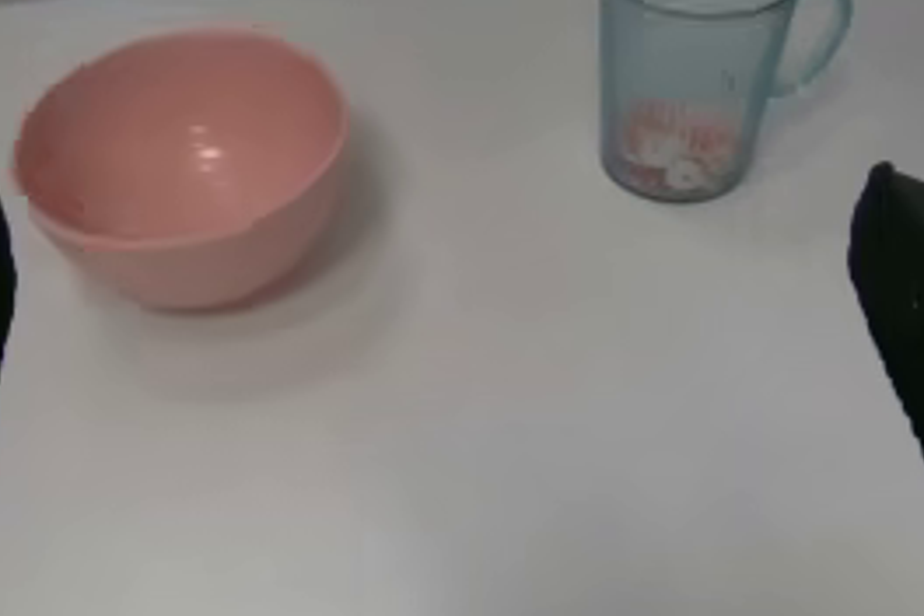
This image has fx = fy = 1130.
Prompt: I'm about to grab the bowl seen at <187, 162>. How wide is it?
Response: 14.6cm.

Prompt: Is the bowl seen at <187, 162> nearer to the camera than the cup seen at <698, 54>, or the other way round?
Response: The cup.

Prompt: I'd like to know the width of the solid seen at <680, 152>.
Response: 5.6cm.

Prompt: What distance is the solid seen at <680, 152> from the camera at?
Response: 51.0cm.

